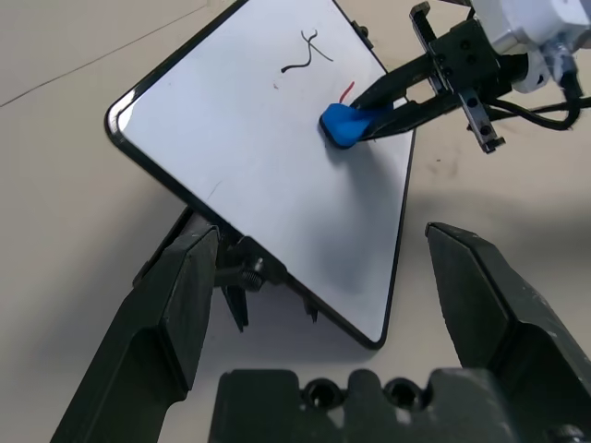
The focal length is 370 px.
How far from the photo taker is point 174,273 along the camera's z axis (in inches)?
3.32

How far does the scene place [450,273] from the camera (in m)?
0.10

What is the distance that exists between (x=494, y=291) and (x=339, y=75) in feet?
0.52

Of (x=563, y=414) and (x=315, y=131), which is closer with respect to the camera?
(x=563, y=414)

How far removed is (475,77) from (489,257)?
14.8 cm

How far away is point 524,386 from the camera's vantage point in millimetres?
74

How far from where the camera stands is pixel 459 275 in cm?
10.0

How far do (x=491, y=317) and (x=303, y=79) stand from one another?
0.13m

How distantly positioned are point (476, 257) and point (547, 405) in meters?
0.04

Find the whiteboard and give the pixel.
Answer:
(248, 157)

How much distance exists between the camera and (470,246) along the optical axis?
99 millimetres

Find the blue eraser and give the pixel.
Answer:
(343,125)

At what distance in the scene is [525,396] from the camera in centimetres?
7.3

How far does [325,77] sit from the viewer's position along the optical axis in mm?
192

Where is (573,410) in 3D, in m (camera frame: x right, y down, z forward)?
(0.047, 0.032, 0.062)

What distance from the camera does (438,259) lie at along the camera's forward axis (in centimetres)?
11.2

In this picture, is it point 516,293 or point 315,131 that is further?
point 315,131

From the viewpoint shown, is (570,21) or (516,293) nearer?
(516,293)

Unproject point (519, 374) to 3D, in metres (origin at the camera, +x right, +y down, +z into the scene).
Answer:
(0.046, 0.031, 0.076)
